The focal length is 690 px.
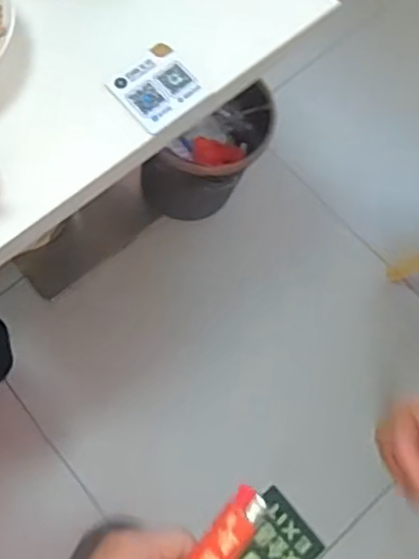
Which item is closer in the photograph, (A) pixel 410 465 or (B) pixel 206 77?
(A) pixel 410 465

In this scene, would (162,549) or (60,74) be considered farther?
(60,74)

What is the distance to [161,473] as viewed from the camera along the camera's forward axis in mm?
1396

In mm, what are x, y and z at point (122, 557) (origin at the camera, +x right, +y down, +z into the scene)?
(-54, 167, 442)

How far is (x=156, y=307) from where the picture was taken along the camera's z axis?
145.2 centimetres

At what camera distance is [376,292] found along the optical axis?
56.41 inches

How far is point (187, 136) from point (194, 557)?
3.451 ft

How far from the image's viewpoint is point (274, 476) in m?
1.38

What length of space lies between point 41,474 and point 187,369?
0.35 meters

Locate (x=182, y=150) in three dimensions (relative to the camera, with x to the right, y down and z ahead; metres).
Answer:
(-0.054, -0.260, 1.371)

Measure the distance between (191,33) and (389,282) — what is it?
77.6 centimetres

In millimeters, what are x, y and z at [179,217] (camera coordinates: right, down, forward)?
(-63, -132, 1451)

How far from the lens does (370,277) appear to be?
143.1 cm

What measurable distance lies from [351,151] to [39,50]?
1.68 metres

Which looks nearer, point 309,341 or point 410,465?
point 410,465

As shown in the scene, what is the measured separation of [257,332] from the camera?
1.43m

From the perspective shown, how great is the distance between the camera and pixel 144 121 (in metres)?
0.82

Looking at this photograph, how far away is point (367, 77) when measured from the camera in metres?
2.27

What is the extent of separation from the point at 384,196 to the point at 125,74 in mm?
1638

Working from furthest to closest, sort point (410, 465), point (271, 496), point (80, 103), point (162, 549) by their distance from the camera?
point (271, 496)
point (80, 103)
point (162, 549)
point (410, 465)

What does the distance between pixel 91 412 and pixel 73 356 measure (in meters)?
0.12

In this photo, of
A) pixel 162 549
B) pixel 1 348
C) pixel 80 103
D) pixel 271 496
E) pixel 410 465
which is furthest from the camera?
pixel 271 496

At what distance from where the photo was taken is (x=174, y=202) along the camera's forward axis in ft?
4.58
